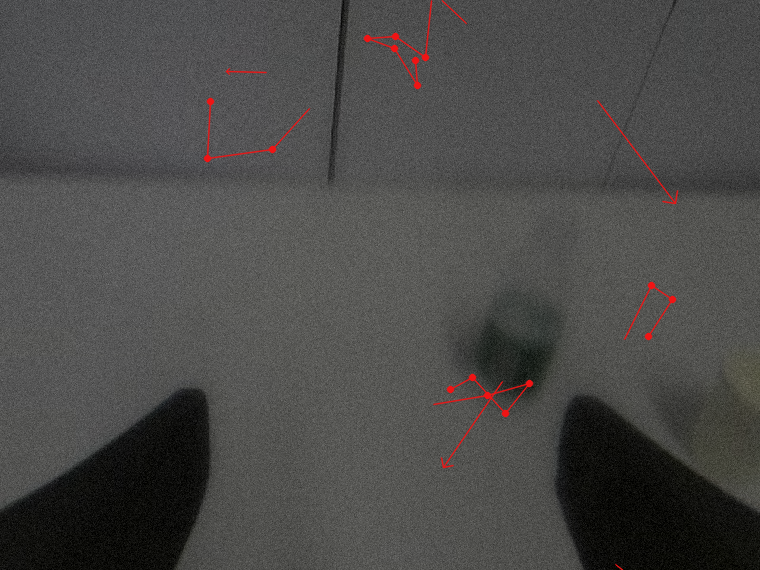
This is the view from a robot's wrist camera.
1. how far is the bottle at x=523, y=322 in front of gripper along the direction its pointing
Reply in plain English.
Measured along the approach axis, the fingertips are short of the bottle at x=523, y=322 by 28.0 centimeters.
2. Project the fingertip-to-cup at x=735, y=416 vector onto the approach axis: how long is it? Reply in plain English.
The forward distance from the fingertips along the approach axis to the cup at x=735, y=416 is 24.0 centimeters.
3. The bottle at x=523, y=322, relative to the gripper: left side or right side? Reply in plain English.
In the photo, the bottle at x=523, y=322 is found to the right of the gripper.
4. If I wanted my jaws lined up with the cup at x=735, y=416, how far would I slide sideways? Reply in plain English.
The arm's lateral step to align the jaws with the cup at x=735, y=416 is 24.0 centimeters right.
